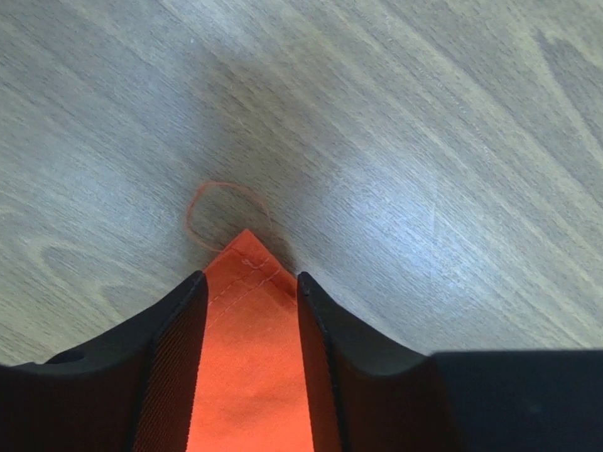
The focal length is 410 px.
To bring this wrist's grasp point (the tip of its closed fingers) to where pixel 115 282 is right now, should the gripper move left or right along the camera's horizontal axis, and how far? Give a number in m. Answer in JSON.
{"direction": "left", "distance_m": 0.054}

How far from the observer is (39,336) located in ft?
0.508

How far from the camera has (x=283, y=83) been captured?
0.448 feet

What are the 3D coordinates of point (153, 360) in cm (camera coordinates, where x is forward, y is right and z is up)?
(7.5, -2.8, -2.6)

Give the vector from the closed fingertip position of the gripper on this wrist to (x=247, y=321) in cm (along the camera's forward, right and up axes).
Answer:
(1.2, -0.3, -1.7)

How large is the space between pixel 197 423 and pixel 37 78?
14.9 cm

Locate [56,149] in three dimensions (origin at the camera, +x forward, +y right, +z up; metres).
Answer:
(0.133, -0.084, 0.026)

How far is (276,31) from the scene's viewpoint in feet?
0.430

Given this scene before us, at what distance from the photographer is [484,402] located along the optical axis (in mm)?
32

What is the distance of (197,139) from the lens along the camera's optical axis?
0.139 meters

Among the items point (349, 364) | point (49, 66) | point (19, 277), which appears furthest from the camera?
point (19, 277)

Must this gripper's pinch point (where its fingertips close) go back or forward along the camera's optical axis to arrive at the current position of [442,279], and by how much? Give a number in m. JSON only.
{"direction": "forward", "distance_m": 0.021}

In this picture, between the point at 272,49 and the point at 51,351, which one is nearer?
the point at 272,49

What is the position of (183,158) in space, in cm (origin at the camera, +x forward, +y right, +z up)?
(14.0, -4.1, 2.4)

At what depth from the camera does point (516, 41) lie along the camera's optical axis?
0.142 m

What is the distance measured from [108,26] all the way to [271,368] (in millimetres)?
140

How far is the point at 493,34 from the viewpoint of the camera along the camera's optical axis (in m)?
0.140

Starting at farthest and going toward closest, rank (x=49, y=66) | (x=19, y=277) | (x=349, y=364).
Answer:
(x=19, y=277), (x=49, y=66), (x=349, y=364)

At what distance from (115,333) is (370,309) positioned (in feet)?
0.356

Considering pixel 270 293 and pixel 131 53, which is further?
pixel 270 293

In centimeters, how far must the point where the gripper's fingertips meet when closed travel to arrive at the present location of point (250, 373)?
4.7

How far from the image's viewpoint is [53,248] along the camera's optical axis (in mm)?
144

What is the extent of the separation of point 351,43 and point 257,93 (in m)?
0.035

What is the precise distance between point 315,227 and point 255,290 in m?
0.033

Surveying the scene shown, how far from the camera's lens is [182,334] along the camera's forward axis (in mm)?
100

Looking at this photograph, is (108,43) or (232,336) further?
(232,336)

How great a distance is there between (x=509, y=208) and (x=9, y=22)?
18.4cm
